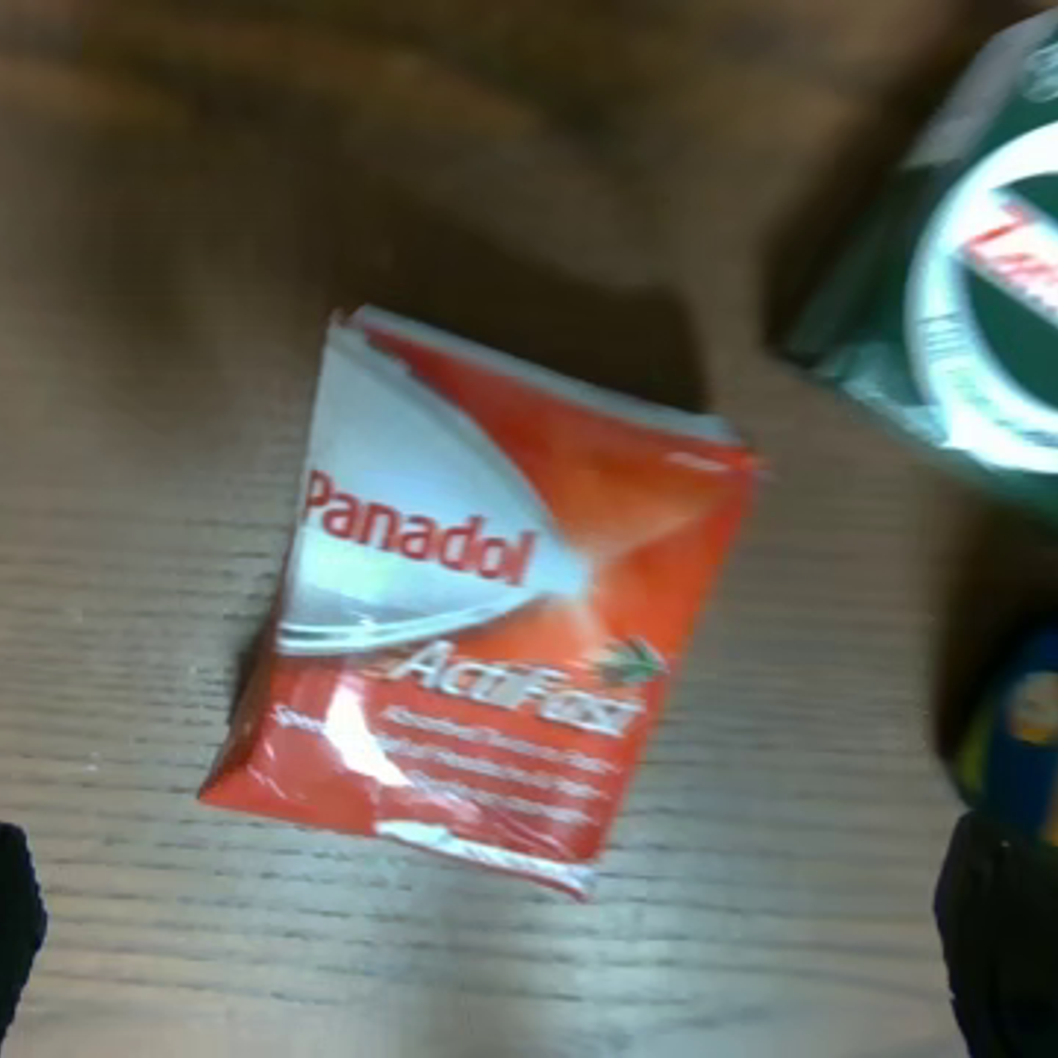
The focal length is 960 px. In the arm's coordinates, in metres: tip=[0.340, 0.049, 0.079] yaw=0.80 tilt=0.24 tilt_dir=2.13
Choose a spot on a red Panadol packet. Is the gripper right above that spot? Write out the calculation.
Red Panadol packet: at (521, 515)
Spot straight below the gripper: (435, 664)
Offset right in the image ≈ 0.013 m
Offset up in the image ≈ 0.024 m
Image right, in the arm's axes = (cos(yaw), sin(yaw)) = (cos(0.80), sin(0.80)) = (0.697, 0.717)
Image up, in the arm's axes = (-sin(yaw), cos(yaw)) = (-0.717, 0.697)
Move = offset right × image right + offset up × image up = 0.013 × (0.697, 0.717) + 0.024 × (-0.717, 0.697) = (-0.008, 0.026) m
Target = tip + move = (0.340, 0.049) + (-0.008, 0.026) = (0.332, 0.075) m
Distance to move = √((-0.008)² + 0.026²) = 0.027 m
Lined up (within 0.02 m)? 0.027 ≥ 0.02, so no
